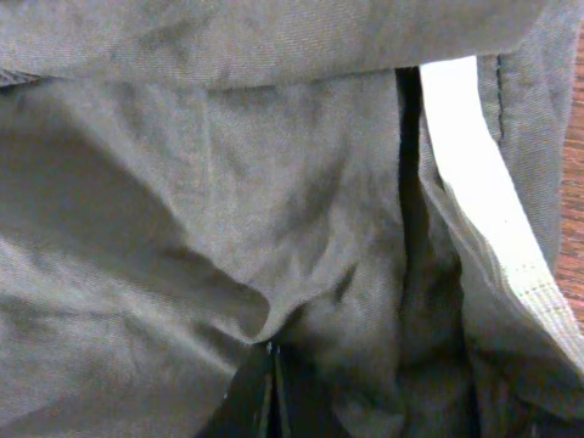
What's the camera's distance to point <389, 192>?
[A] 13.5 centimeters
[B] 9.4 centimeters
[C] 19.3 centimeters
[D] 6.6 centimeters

[B]

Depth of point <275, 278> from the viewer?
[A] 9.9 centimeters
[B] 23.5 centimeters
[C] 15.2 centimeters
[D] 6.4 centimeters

[A]

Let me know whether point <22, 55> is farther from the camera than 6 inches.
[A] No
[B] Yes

[A]

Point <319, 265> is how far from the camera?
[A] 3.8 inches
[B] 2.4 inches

[A]

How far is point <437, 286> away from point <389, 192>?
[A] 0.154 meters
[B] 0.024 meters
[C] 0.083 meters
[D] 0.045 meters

[B]

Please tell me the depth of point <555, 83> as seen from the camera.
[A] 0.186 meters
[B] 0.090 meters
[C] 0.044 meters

[B]

